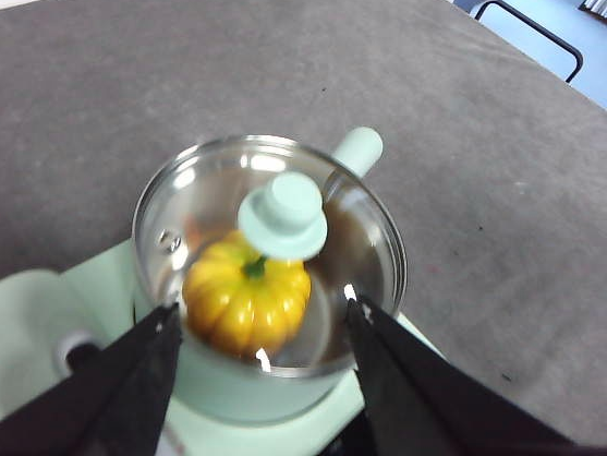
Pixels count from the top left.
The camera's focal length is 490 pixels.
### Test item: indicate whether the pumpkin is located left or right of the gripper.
Left.

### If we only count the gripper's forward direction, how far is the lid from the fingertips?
12.5 cm.

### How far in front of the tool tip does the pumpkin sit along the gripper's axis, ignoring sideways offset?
15.4 cm.

